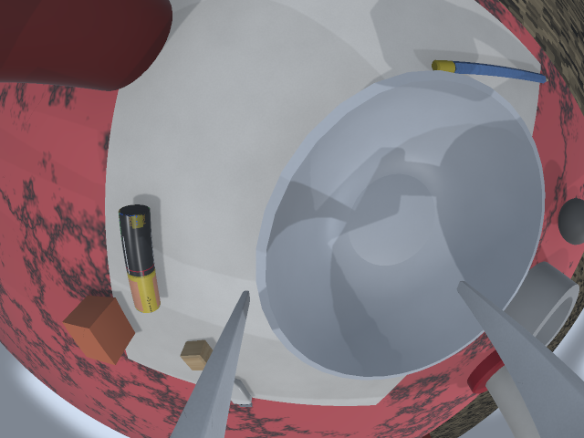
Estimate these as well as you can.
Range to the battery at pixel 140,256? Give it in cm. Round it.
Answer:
It's about 11 centimetres away.
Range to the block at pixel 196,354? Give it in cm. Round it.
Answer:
It's about 14 centimetres away.
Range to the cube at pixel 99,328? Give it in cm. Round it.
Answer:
It's about 11 centimetres away.
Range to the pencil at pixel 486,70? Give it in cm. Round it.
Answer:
It's about 8 centimetres away.
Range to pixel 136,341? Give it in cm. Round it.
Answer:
It's about 16 centimetres away.
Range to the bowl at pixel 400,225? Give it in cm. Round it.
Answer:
It's about 12 centimetres away.
